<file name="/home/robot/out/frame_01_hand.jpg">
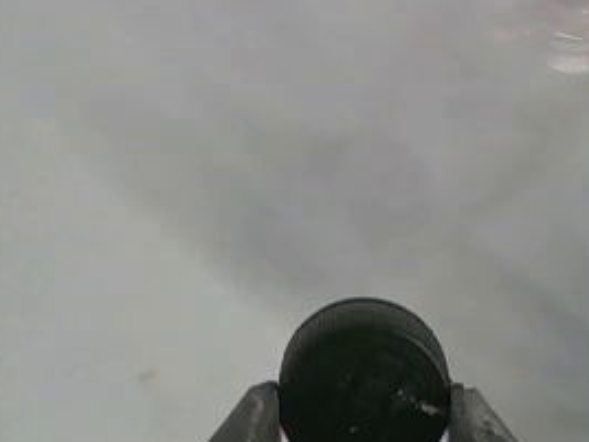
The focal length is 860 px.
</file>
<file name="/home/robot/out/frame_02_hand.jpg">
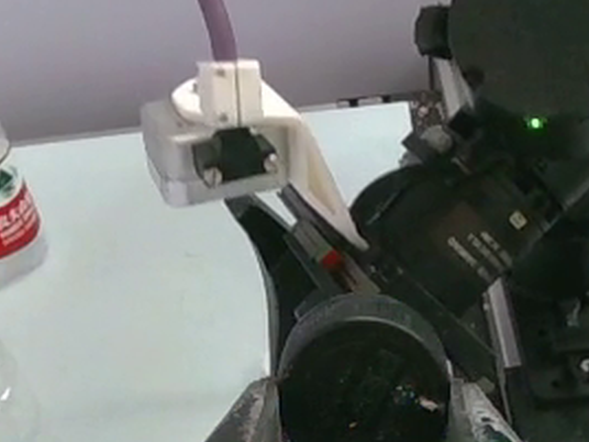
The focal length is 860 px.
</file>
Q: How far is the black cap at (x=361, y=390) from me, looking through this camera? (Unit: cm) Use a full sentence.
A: The black cap at (x=361, y=390) appears at a camera distance of 13.7 centimeters.
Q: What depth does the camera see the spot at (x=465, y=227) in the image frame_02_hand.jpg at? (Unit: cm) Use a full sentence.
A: The distance from the camera to the spot at (x=465, y=227) in the image frame_02_hand.jpg comes out to 29.9 centimeters.
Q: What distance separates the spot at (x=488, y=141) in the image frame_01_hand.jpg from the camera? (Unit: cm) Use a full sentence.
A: Seen from the camera, the spot at (x=488, y=141) in the image frame_01_hand.jpg lies at a depth of 41.4 centimeters.
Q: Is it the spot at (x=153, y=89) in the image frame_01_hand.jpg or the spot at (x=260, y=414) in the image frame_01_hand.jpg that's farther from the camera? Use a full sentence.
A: Out of the spot at (x=153, y=89) in the image frame_01_hand.jpg and the spot at (x=260, y=414) in the image frame_01_hand.jpg, the one further from the camera is the spot at (x=153, y=89) in the image frame_01_hand.jpg.
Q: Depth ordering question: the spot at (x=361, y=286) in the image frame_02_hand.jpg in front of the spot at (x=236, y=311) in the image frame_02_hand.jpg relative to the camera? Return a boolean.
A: True
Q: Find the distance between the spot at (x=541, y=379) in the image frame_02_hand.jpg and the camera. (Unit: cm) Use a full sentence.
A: Looking through the camera, the spot at (x=541, y=379) in the image frame_02_hand.jpg is about 48.3 centimeters away.
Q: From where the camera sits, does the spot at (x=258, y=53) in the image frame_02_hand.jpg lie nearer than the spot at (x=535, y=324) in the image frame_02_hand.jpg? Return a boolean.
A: False
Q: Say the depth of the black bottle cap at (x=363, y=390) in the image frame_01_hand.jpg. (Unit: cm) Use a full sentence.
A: The black bottle cap at (x=363, y=390) in the image frame_01_hand.jpg lies at roughly 13.3 centimeters from the camera.
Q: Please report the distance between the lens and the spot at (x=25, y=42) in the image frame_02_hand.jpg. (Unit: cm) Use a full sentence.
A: The spot at (x=25, y=42) in the image frame_02_hand.jpg sits 79.2 centimeters from the camera.
